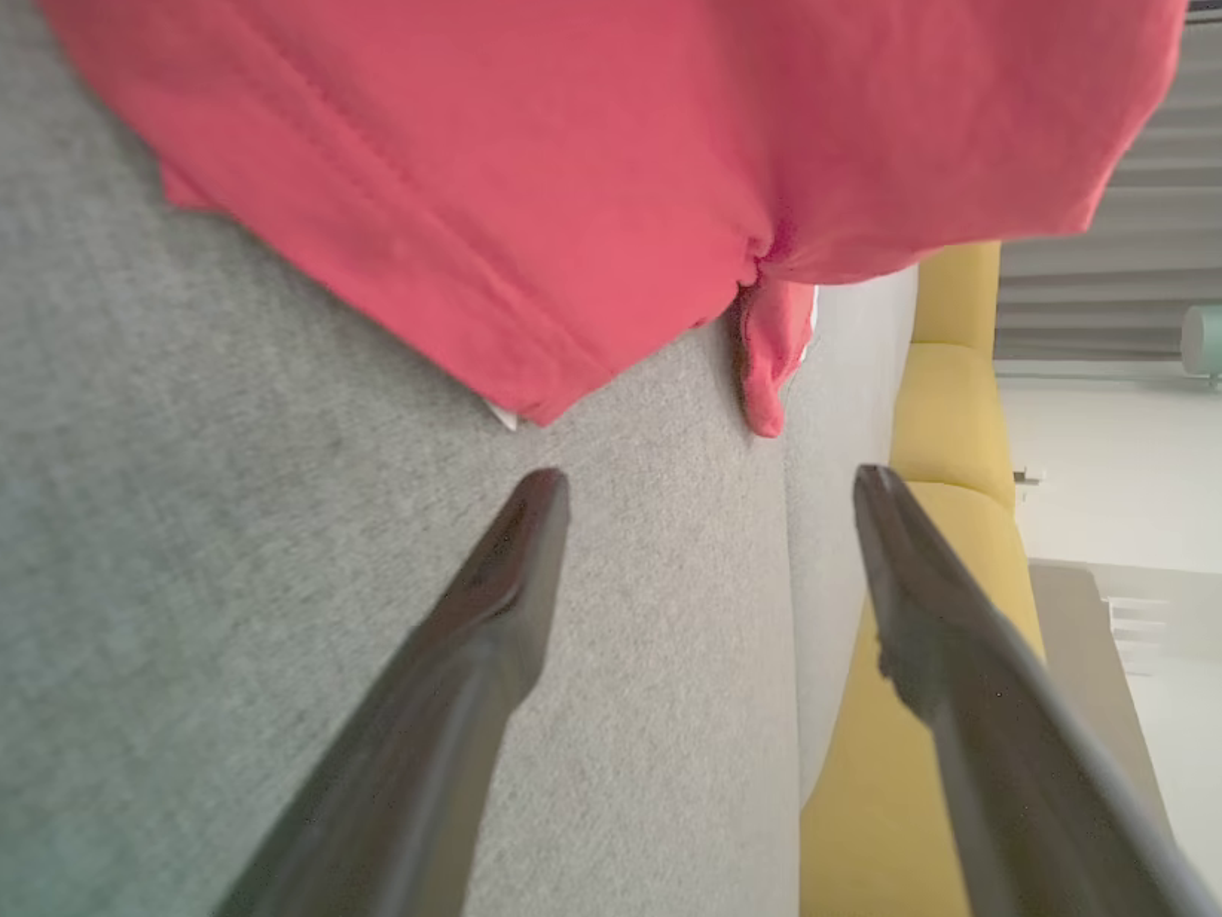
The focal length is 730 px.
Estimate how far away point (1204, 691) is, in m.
1.819
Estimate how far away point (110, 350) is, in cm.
8.0
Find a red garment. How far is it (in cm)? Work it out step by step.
Pixel: (570, 97)
Endpoints: (150, 144), (1127, 144)
Span in the image = 1127 − 150 = 977 px
True span ≈ 14.9 cm
Distance from the camera = focal length × true span ÷ span in the image = 730 × 14.9 ÷ 977 = 11.1 cm
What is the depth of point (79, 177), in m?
0.076
